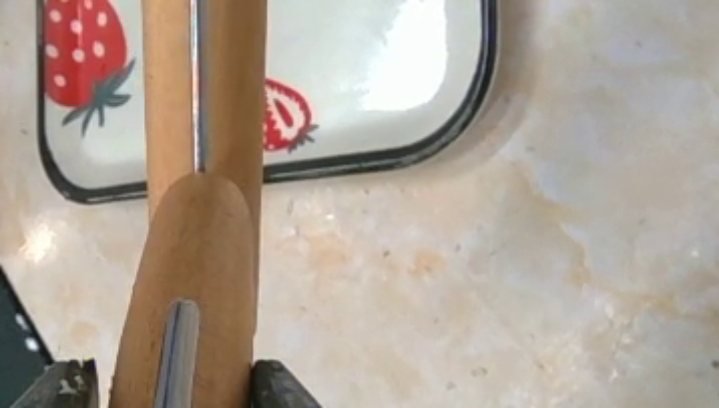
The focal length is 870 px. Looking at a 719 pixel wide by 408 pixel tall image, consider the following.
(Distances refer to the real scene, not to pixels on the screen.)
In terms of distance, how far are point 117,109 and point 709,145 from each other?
287 mm

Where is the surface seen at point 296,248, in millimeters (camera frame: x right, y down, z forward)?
(-30, 20, 399)

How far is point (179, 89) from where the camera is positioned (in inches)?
7.73

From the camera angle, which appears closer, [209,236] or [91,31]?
[209,236]

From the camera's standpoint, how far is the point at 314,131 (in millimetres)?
395

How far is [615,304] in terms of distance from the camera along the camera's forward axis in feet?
1.080

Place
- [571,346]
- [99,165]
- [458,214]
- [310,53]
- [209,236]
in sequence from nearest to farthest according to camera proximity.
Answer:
[209,236]
[571,346]
[458,214]
[310,53]
[99,165]

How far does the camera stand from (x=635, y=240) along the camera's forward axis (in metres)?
0.327

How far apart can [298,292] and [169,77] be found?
0.213 m

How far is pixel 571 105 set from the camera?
34.1 centimetres

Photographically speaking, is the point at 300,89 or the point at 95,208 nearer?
the point at 300,89

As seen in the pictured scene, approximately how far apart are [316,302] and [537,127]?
121mm

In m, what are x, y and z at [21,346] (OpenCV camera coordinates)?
(-0.204, 0.086, 0.494)

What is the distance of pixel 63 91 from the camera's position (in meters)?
0.478

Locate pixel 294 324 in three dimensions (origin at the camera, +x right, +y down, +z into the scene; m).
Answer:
(-0.031, 0.055, 0.398)

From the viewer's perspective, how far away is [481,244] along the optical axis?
1.166 feet

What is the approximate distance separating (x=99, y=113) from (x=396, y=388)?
0.745ft

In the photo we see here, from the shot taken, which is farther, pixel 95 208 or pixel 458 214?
pixel 95 208

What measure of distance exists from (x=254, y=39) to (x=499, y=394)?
19.9 cm

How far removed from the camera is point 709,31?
1.051 ft

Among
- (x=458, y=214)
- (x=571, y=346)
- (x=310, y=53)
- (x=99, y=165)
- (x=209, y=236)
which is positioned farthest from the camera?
(x=99, y=165)

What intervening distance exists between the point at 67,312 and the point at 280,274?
0.499 ft

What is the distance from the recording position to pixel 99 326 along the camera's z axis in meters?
0.463
